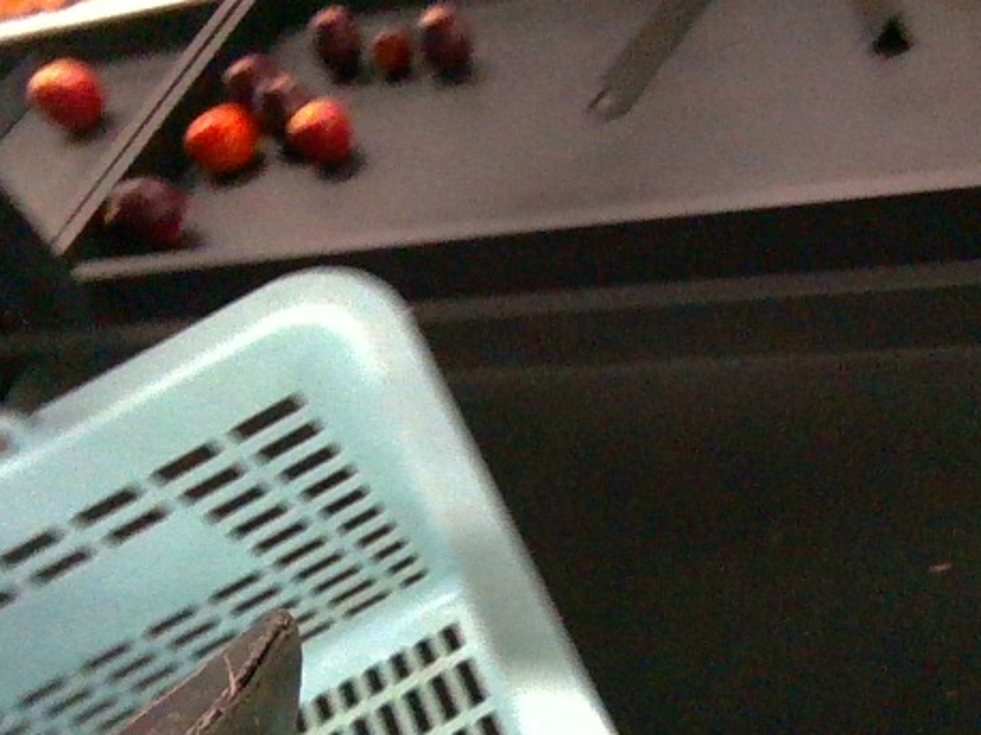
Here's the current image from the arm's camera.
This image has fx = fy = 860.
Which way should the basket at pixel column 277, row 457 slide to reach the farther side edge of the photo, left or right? right
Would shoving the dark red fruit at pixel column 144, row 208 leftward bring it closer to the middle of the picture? no
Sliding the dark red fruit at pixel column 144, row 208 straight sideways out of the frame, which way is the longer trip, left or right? right
